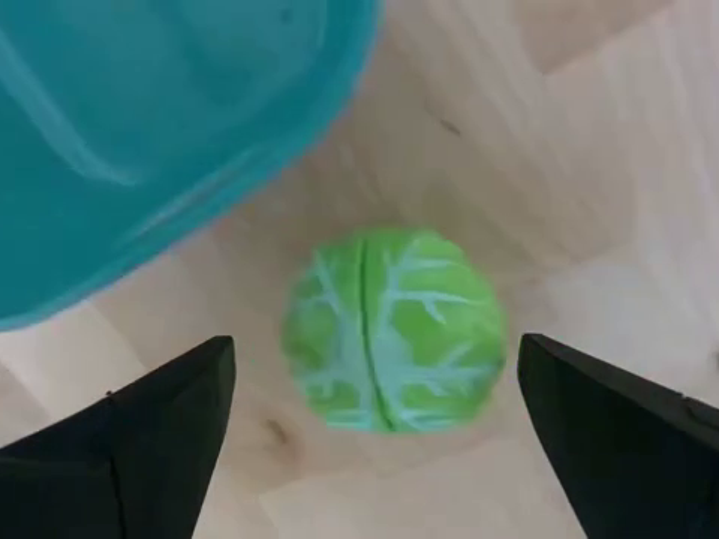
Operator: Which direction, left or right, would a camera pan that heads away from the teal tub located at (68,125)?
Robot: Right
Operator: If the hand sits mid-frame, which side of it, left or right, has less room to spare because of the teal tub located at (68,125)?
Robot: Left
